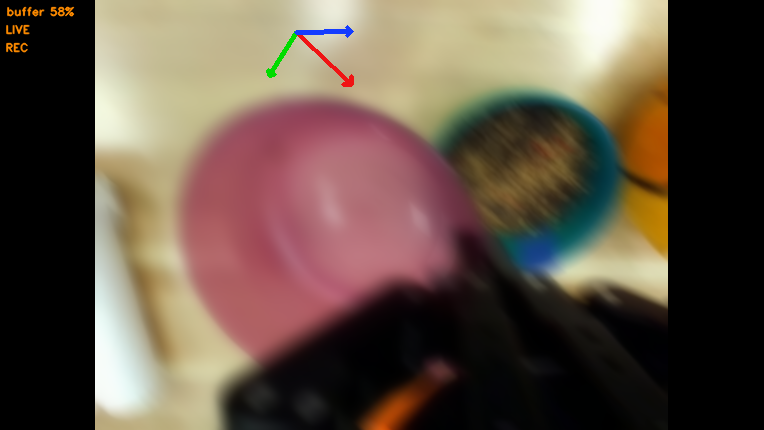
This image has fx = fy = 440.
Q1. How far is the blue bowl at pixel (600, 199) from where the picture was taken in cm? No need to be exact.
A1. 27 cm.

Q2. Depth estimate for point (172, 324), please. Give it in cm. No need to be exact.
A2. 41 cm.

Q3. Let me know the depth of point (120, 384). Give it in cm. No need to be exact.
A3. 38 cm.

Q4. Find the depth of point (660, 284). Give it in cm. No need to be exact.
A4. 36 cm.

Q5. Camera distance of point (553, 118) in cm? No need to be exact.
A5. 27 cm.

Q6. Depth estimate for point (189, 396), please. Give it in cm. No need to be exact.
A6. 46 cm.

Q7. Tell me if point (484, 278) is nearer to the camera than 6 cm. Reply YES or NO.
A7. NO.

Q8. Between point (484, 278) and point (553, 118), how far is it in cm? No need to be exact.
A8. 17 cm.

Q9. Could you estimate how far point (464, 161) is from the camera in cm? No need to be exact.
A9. 30 cm.

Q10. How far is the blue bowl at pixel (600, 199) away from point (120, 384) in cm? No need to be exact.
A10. 41 cm.

